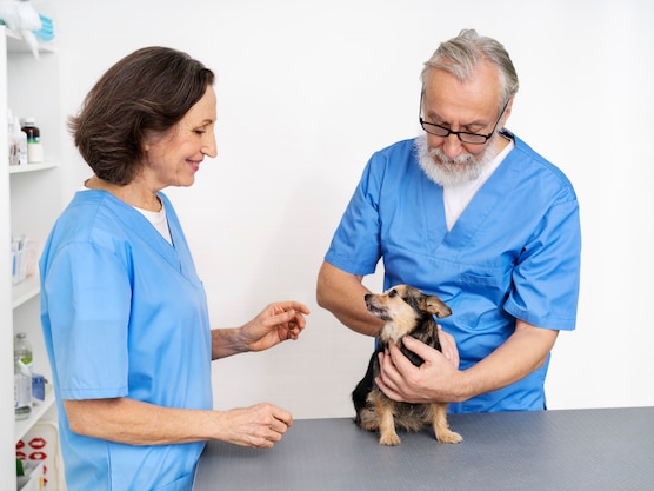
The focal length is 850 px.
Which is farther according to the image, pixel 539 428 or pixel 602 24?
pixel 602 24

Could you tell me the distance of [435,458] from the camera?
1655 mm

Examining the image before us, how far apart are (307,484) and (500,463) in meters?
0.38

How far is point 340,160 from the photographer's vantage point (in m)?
3.31

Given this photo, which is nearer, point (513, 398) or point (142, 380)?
point (142, 380)

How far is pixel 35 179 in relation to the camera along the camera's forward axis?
317 centimetres

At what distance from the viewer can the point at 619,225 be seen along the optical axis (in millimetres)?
3482

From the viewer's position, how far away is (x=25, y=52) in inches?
121

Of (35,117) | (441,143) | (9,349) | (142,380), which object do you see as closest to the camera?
(142,380)

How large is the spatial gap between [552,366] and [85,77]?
220 cm

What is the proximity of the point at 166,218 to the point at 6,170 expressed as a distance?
33.8 inches

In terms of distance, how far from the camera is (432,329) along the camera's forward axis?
1801 millimetres

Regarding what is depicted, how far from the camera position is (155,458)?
5.23 feet

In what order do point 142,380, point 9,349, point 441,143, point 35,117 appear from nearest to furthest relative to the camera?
point 142,380 → point 441,143 → point 9,349 → point 35,117

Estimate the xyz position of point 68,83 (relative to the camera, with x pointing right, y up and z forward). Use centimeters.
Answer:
(-97, 61, 320)

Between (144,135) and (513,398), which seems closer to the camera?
(144,135)

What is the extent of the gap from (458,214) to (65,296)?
1010mm

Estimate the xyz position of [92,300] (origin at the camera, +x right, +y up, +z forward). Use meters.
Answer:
(-0.41, -0.10, 1.47)

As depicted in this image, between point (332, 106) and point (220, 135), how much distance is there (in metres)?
0.45

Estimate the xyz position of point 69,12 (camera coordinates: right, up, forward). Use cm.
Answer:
(-96, 87, 318)

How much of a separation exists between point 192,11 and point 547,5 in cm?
138

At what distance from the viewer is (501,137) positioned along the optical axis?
7.05ft

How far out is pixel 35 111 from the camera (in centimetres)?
315
